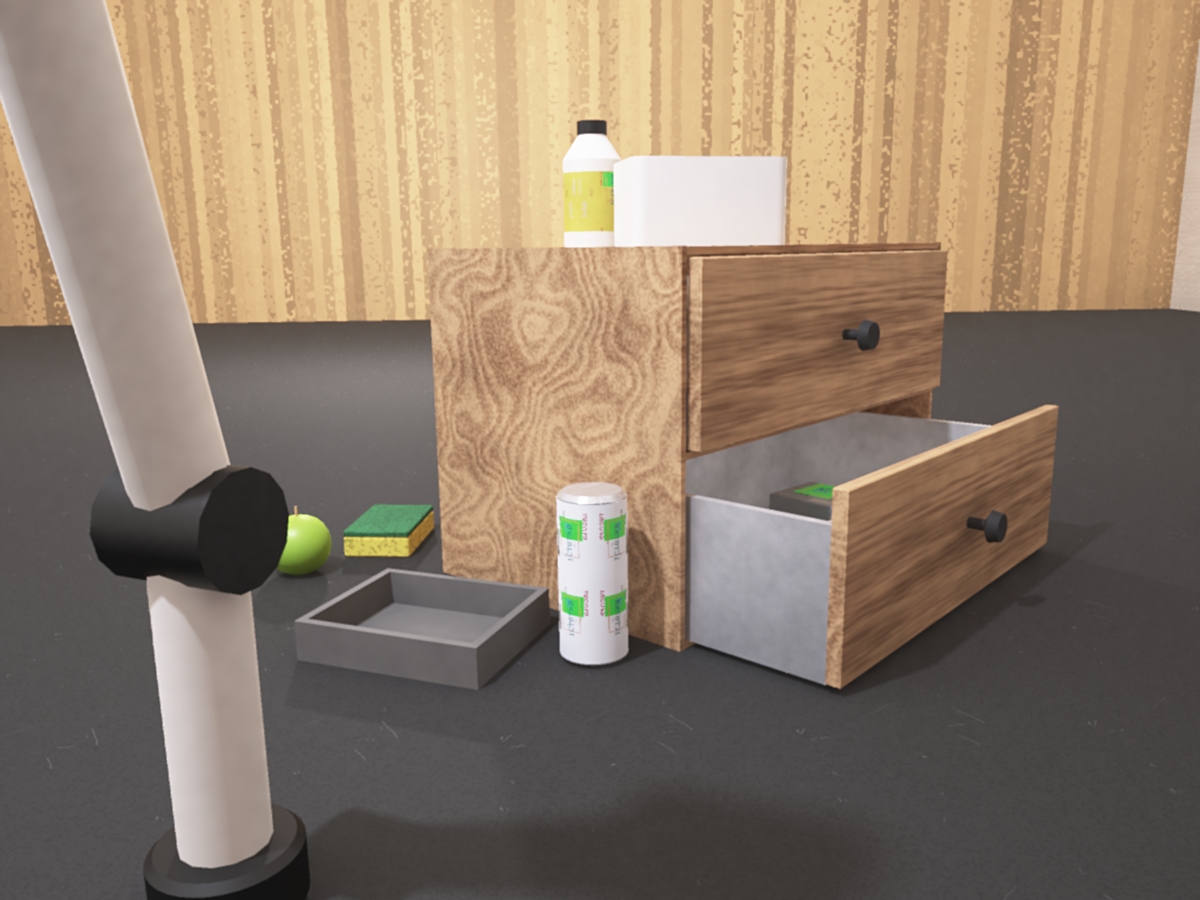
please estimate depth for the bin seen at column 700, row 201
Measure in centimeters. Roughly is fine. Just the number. 82
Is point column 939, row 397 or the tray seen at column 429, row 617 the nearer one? tray seen at column 429, row 617
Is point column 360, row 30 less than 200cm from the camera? No.
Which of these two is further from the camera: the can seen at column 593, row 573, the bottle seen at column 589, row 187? bottle
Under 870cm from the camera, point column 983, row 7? Yes.
